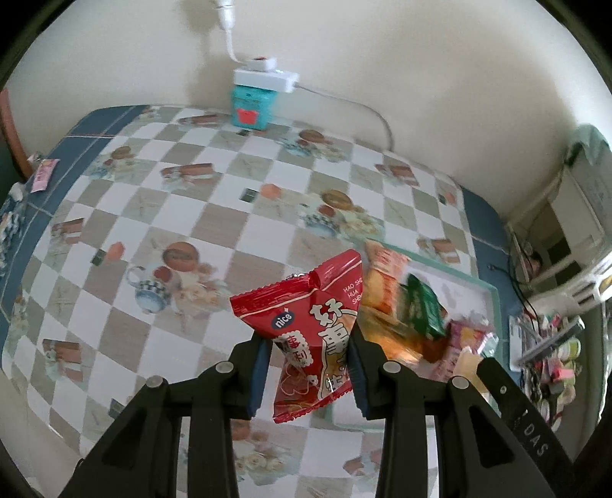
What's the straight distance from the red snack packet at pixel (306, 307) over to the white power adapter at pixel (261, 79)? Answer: Straight line: 40.7 centimetres.
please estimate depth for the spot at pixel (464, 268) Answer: Depth: 36.0 centimetres.
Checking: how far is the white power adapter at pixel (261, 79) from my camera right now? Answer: 31.3 centimetres, roughly.
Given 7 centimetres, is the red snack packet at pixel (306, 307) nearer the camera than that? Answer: Nope.
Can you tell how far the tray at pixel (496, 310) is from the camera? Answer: 30.7 centimetres or so.
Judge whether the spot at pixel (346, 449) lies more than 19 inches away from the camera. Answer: Nope.
